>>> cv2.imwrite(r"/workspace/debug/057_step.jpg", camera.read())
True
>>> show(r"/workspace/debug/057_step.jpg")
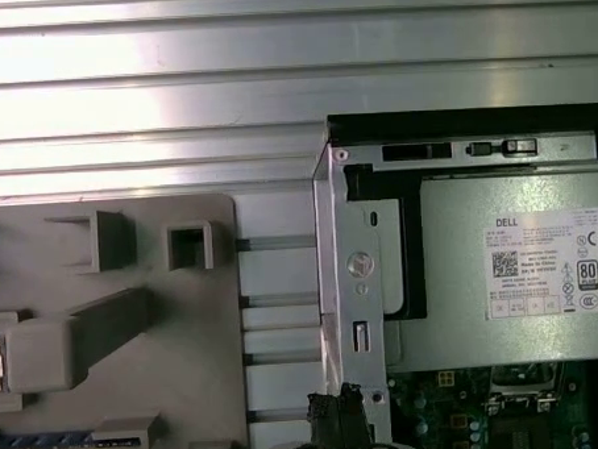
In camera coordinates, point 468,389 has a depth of 35.0 cm.
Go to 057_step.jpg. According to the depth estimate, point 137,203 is 36.5 cm from the camera.
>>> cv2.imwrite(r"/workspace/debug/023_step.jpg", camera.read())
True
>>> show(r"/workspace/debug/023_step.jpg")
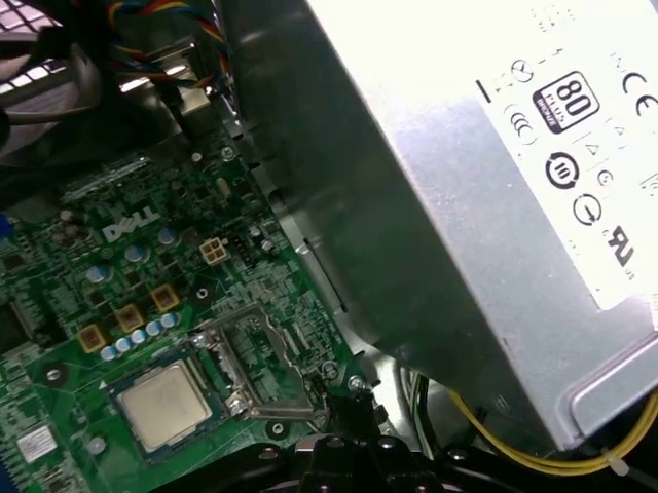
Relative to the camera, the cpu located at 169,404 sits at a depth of 18.7 cm.
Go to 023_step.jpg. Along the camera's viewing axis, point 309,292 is 20.7 cm out.
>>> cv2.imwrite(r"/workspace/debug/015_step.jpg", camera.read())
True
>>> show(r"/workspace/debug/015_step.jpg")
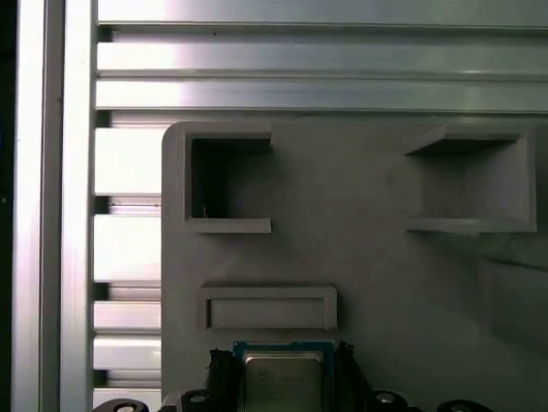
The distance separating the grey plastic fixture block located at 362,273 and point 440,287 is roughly 3.6 cm.
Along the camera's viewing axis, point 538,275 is 15.2 cm out.
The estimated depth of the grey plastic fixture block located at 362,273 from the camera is 18.4 cm.
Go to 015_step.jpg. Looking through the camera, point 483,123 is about 19.5 cm away.
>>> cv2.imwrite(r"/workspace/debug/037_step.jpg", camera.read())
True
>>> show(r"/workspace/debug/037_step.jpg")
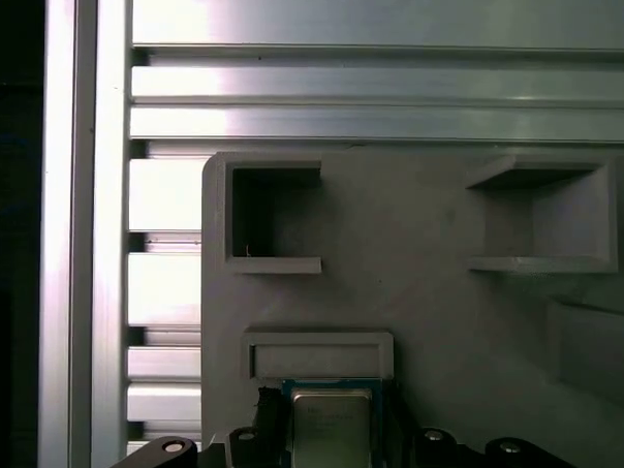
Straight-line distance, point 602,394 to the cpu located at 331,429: 9.6 cm.
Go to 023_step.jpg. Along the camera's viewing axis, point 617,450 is 14.7 cm out.
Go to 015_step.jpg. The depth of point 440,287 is 18.5 cm.
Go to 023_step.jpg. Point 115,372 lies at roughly 19.0 cm from the camera.
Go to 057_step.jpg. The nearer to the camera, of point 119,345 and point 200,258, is point 119,345.
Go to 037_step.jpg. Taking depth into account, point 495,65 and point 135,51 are 15.7 cm apart.
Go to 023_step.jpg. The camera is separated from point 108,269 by 19.4 cm.
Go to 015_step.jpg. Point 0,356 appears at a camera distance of 100.8 cm.
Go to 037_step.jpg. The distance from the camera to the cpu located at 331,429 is 14.2 cm.
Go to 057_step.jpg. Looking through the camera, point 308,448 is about 11.4 cm away.
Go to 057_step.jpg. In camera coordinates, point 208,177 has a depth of 37.0 cm.
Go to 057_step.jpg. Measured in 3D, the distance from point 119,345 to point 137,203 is 10.4 cm.
